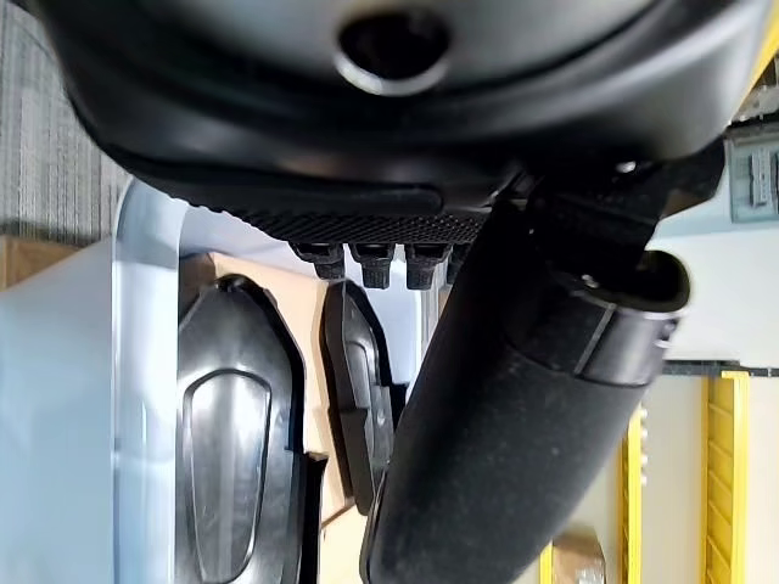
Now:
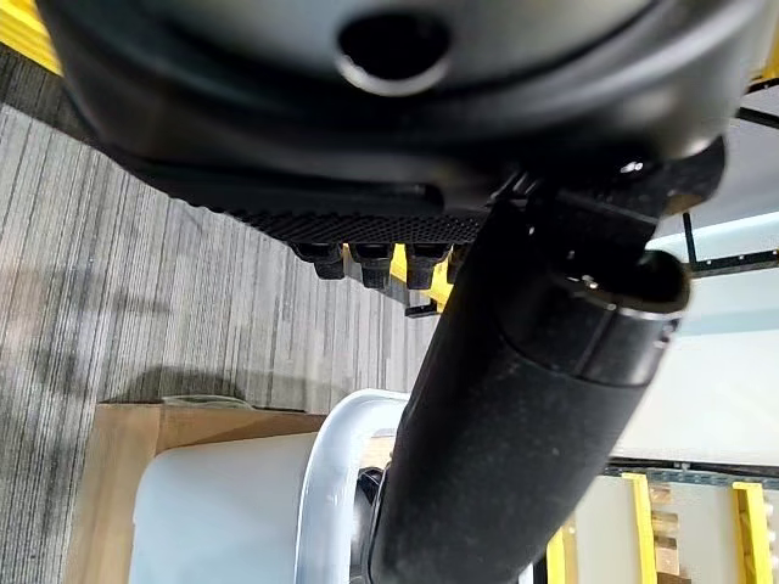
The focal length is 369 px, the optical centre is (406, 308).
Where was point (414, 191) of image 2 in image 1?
on the gripper
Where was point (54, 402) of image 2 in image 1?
out of view
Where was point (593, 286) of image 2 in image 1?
on the gripper
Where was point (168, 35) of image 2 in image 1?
on the gripper
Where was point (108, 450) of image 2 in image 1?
out of view
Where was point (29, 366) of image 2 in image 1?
out of view
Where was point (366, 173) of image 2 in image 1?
on the gripper
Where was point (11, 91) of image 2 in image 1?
out of view
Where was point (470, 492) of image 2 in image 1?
on the gripper
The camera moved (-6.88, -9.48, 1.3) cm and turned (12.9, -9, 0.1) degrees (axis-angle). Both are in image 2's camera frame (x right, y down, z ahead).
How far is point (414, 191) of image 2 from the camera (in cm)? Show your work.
In image 1: it moves with the camera, so can't triangulate
Depth by eye ~ 6.0 cm
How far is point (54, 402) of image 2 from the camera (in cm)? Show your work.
In image 1: out of view, so can't triangulate
Depth by eye ~ 51.5 cm
